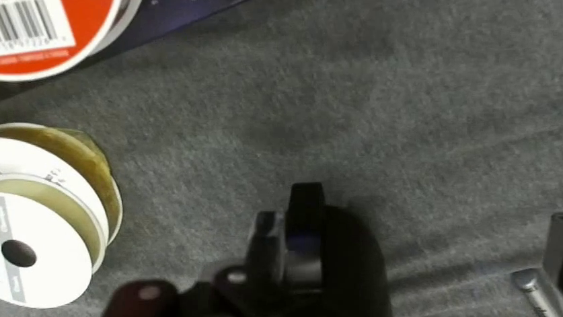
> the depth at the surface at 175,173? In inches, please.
12 in
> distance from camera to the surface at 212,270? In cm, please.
34 cm
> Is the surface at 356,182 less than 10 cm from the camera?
No
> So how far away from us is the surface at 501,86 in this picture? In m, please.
0.26 m
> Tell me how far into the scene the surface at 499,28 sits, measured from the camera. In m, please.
0.25 m
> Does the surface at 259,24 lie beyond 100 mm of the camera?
Yes
